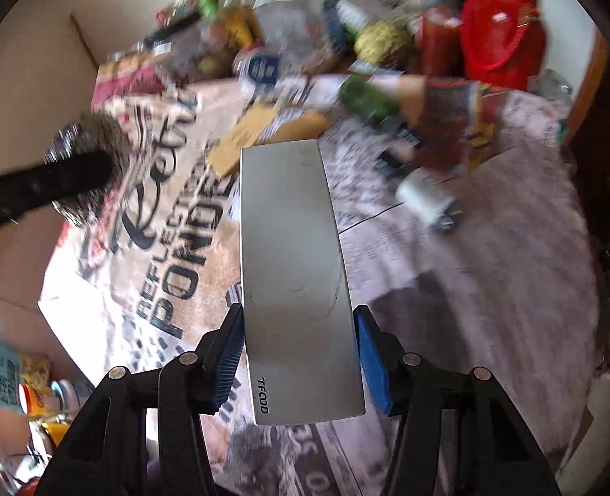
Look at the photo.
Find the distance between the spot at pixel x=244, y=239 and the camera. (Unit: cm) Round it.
12cm
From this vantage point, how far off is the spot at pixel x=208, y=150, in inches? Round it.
10in
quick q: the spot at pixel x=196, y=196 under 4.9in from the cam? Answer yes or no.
No
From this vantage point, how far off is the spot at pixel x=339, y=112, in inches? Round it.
9in
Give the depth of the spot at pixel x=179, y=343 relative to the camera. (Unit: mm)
172mm
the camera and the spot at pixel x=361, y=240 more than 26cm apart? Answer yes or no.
No
